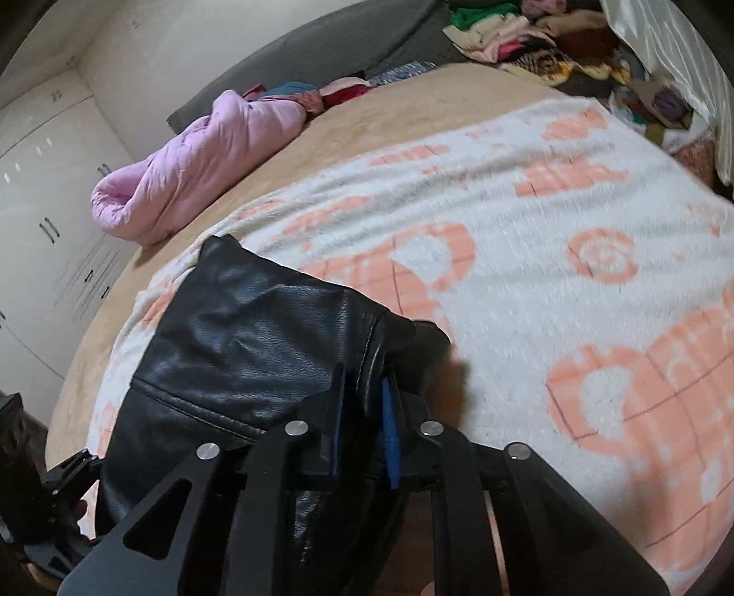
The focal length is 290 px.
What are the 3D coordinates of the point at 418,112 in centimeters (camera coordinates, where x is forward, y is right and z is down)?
(58.7, 12.6, -45.2)

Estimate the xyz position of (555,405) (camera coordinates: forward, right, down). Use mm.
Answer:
(125, 103, 59)

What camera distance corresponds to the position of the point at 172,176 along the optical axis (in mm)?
718

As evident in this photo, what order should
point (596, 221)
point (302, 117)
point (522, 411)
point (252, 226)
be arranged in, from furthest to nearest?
point (302, 117), point (252, 226), point (596, 221), point (522, 411)

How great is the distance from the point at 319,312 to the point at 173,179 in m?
0.93

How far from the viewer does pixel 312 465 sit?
0.214ft

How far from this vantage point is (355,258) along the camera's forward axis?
0.932 ft

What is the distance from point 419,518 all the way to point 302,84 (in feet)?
4.93

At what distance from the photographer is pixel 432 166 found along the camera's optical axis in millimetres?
339

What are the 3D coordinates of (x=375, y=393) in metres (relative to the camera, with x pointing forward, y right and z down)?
(0.110, 0.003, 0.038)

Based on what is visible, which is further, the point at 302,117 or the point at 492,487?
the point at 302,117

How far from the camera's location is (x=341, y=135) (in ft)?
2.26

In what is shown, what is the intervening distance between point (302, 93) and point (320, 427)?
139.6cm

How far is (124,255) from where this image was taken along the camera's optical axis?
1.68 m

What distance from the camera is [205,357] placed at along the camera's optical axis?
0.15 metres

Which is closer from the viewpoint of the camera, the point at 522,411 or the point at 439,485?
the point at 439,485

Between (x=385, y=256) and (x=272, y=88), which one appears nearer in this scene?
(x=385, y=256)

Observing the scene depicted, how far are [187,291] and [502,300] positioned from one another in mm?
237

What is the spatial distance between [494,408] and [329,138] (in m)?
0.78

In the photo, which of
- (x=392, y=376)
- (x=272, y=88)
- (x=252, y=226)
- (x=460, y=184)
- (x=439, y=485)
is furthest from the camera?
(x=272, y=88)

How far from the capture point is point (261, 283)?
16.7 centimetres

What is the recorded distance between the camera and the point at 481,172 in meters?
0.29

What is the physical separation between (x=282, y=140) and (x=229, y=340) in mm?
1014
